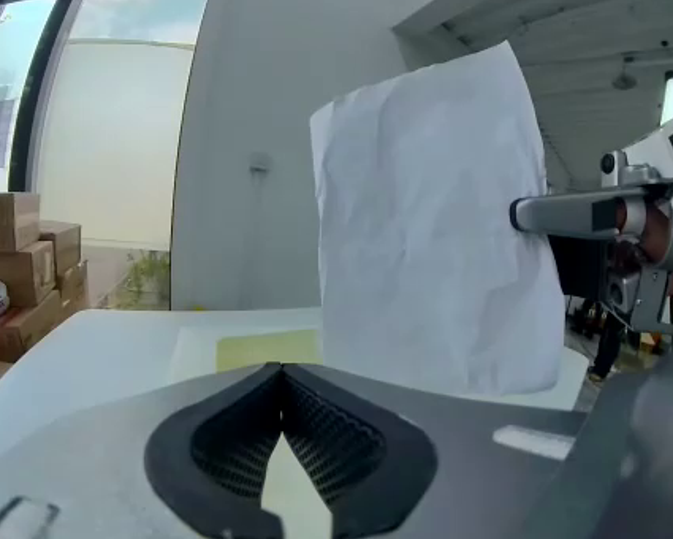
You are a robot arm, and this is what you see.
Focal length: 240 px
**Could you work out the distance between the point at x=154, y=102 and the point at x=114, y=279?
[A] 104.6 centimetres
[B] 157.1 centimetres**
A

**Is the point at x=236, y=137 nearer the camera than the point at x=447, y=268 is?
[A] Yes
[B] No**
B

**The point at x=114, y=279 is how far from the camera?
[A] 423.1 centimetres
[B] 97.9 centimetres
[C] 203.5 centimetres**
B

